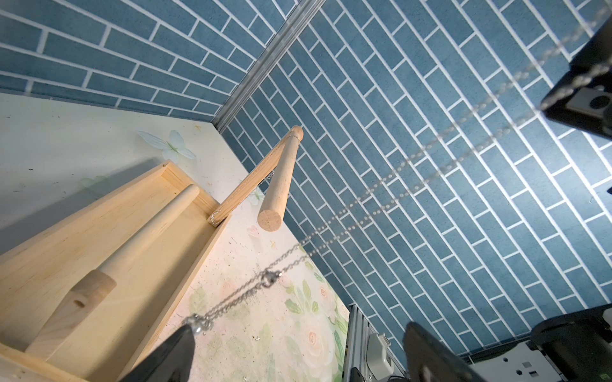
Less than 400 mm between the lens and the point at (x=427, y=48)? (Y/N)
N
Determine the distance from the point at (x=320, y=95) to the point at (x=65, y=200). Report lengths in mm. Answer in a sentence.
A string stretched from the point at (x=320, y=95) to the point at (x=65, y=200) would measure 570 mm.
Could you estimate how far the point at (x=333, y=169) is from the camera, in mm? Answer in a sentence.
The point at (x=333, y=169) appears at a camera distance of 651 mm.
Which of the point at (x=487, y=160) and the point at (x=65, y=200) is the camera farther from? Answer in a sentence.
Looking at the point at (x=487, y=160) and the point at (x=65, y=200), the one further back is the point at (x=487, y=160).
